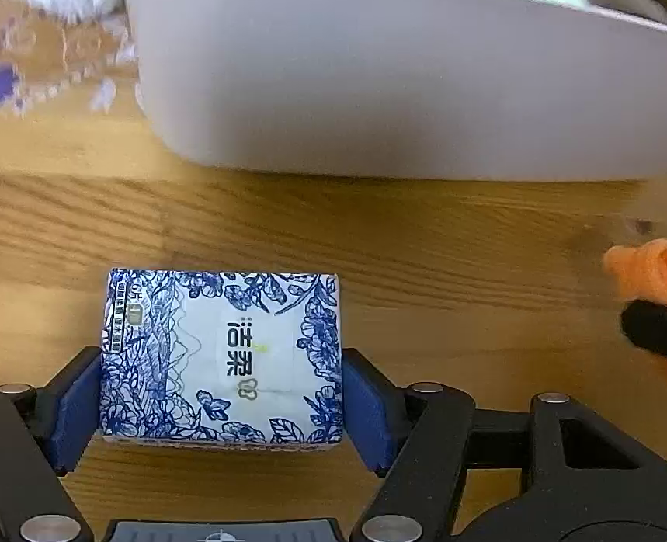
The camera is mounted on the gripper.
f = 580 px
- the point at column 67, row 133 observed depth: 21.1 cm.
- the point at column 285, row 299 / the point at column 67, row 133 distance: 13.5 cm.
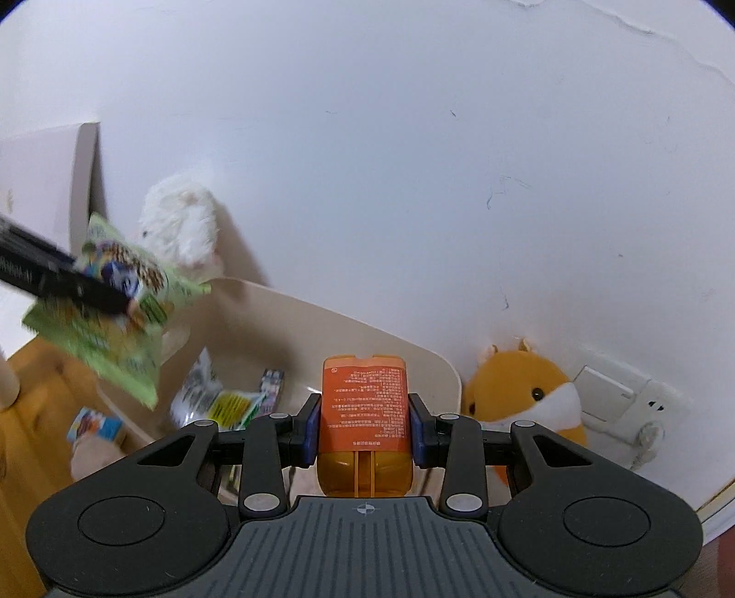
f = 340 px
- the point at column 507, row 370 observed depth: 27.7 cm.
- the point at column 583, row 291 / the point at column 480, row 242 distance: 9.9 cm.
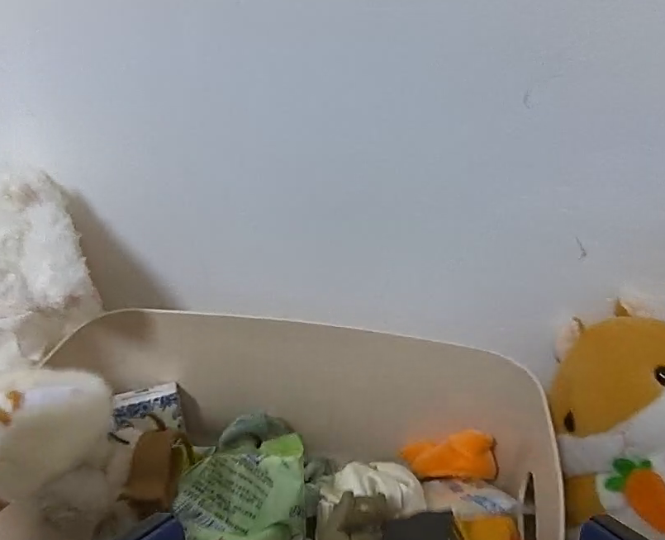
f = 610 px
- the point at column 410, row 389 observed depth: 35.8 cm.
- the point at column 410, row 389 / the point at column 87, row 436 distance: 18.8 cm.
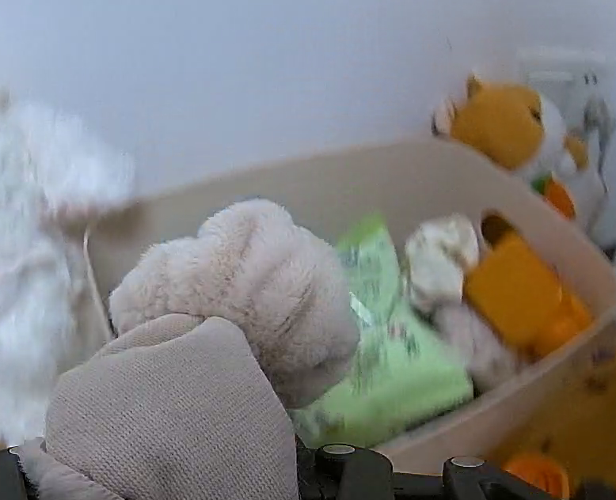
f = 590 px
- the point at column 603, row 42 observed depth: 47.1 cm.
- the point at column 359, row 178 / the point at column 497, row 259 distance: 11.3 cm.
